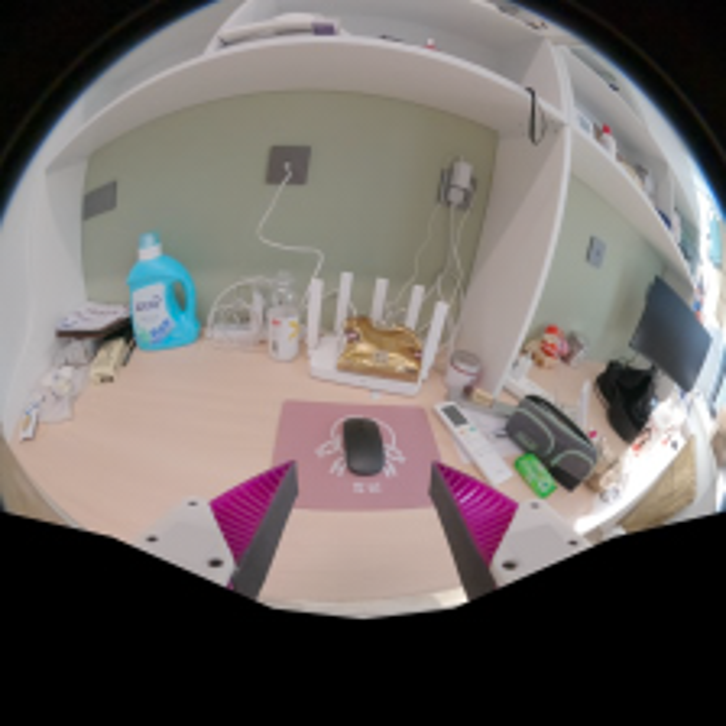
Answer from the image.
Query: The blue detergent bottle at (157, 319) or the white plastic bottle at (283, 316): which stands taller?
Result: It's the blue detergent bottle.
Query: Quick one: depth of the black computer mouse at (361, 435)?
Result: It's roughly 42.8 cm from the lens.
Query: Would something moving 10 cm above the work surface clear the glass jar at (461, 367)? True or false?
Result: true
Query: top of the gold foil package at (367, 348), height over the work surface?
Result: It reaches 11.8 cm.
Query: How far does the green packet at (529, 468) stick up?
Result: I'd say 2.6 cm.
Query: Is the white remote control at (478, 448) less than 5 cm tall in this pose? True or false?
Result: true
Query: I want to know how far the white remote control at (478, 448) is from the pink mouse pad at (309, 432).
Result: The distance is about 28.0 cm.
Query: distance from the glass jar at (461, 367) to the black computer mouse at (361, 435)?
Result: They're about 26.0 cm apart.
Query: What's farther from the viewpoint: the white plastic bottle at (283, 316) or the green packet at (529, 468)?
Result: The white plastic bottle.
